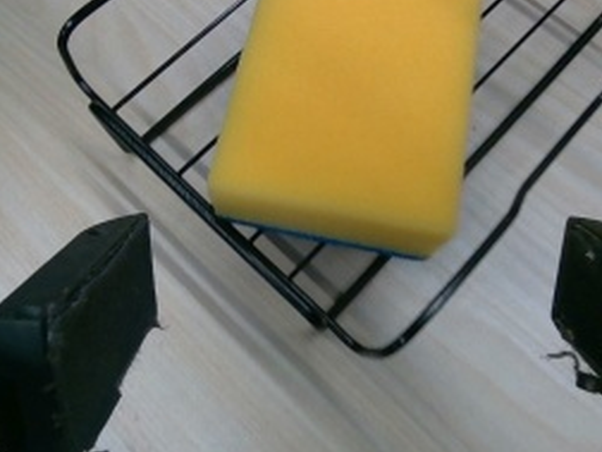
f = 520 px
pixel (486,87) depth from viewpoint = 8.9 inches
pixel (256,187) vs pixel (15,214) nearer camera = Pixel (256,187)
distance between pixel (469,398) and pixel (486,87) = 5.2 inches
straight-line distance pixel (256,187) to pixel (15,214) = 4.9 inches
pixel (452,381) range from camera = 7.5 inches
pixel (125,113) or pixel (201,446) in front = Pixel (201,446)
pixel (469,398) distance from lens = 7.5 inches
